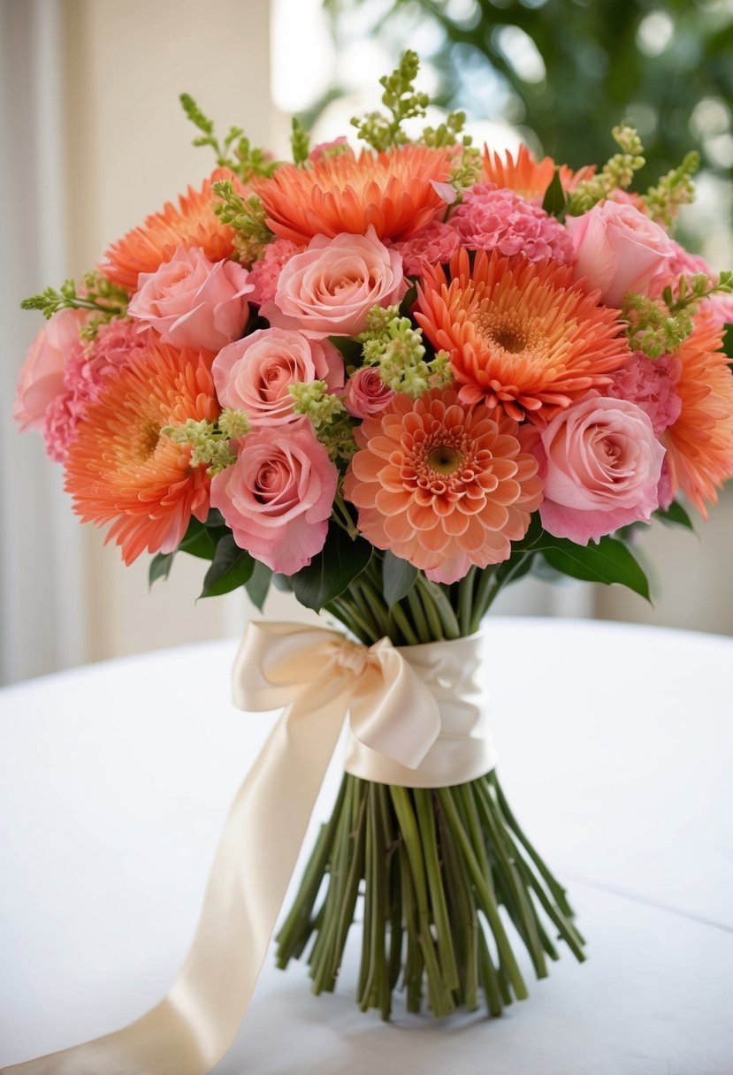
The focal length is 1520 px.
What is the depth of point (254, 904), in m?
0.687
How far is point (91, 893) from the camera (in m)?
0.764
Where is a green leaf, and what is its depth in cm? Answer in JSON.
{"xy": [598, 562], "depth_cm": 65.8}
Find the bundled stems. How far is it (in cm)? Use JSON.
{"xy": [425, 855], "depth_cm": 68.5}
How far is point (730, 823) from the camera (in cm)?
82.4
